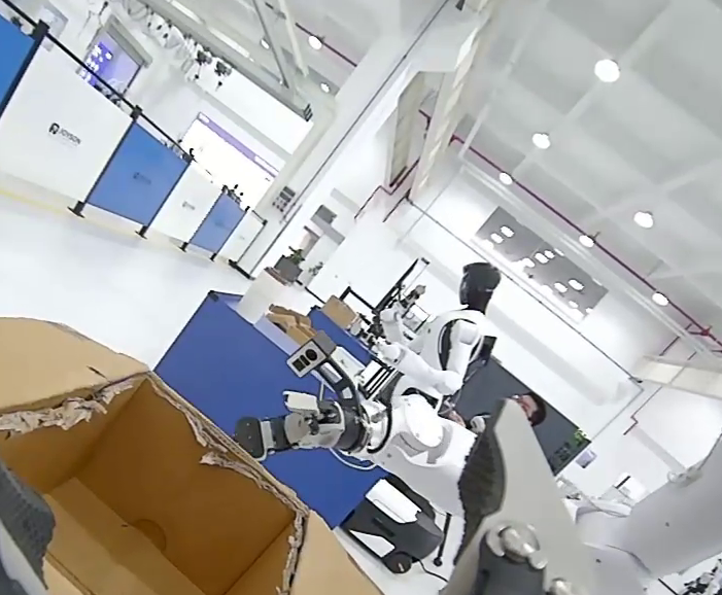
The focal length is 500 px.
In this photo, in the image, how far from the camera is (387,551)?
252.8 centimetres

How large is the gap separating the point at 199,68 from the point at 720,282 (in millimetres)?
7881

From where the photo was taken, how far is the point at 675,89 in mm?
5942

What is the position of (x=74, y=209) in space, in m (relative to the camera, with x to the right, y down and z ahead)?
(-2.657, -0.882, 4.360)

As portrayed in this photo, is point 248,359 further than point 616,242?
No

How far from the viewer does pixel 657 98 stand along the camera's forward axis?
6174 millimetres

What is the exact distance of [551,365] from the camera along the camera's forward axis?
25.595ft

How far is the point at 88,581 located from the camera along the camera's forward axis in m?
0.377

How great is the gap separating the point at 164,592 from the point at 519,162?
348.50 inches

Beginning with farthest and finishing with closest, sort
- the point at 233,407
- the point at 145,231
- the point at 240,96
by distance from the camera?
1. the point at 240,96
2. the point at 145,231
3. the point at 233,407

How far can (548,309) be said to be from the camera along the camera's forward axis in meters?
7.973

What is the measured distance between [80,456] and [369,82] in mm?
6022

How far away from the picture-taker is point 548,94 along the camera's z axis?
278.93 inches

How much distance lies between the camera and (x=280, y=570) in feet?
1.264

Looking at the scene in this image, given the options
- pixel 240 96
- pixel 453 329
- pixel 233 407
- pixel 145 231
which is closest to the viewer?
pixel 233 407

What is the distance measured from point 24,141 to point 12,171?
24.8cm

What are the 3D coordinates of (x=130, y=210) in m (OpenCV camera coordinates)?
(-2.499, -1.001, 5.238)

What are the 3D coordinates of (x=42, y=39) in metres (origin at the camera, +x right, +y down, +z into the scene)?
(-2.037, -1.720, 3.062)

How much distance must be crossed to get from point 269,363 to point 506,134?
25.561ft

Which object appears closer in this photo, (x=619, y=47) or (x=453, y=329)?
(x=453, y=329)

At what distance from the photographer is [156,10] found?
22.441 ft

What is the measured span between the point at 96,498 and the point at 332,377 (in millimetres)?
337
